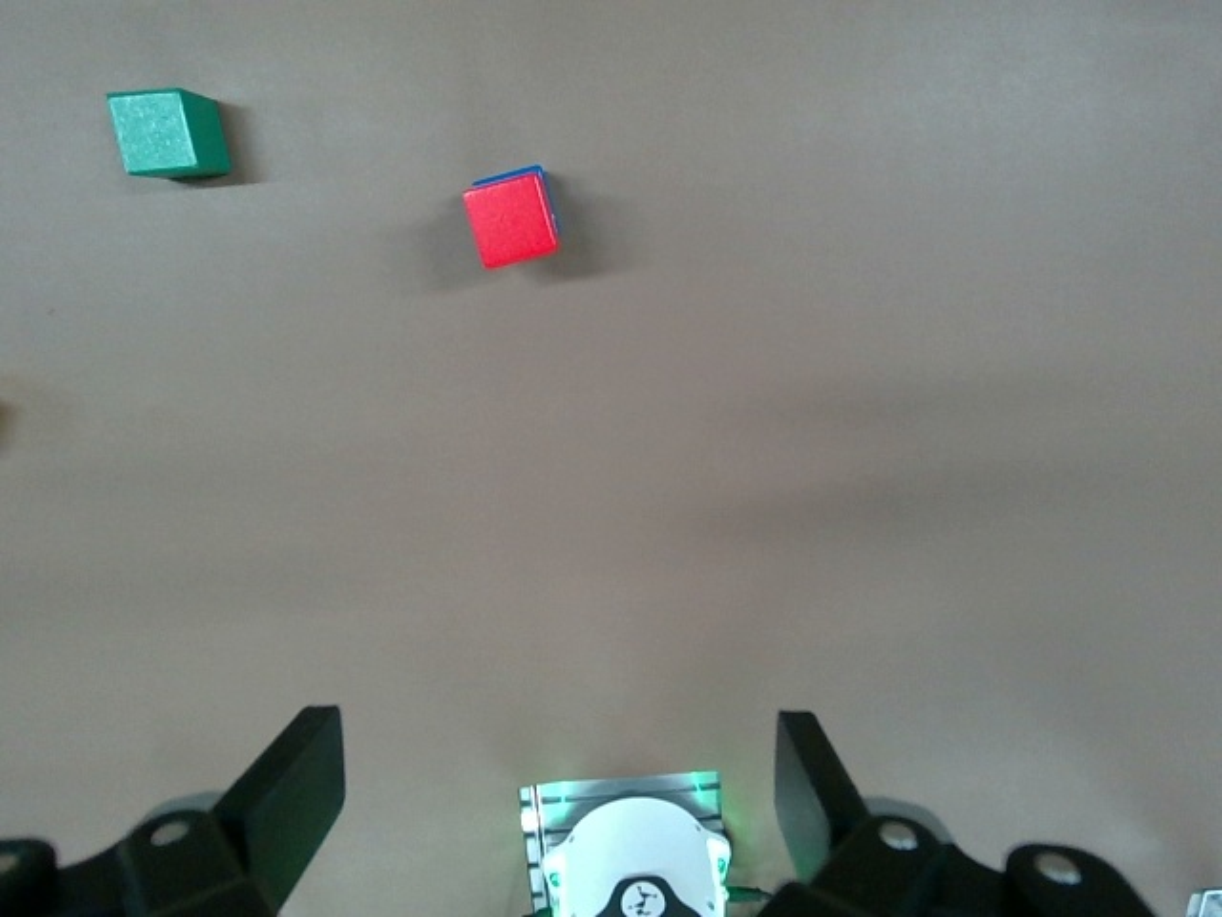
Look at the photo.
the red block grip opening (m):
0.057
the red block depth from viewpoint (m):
0.487
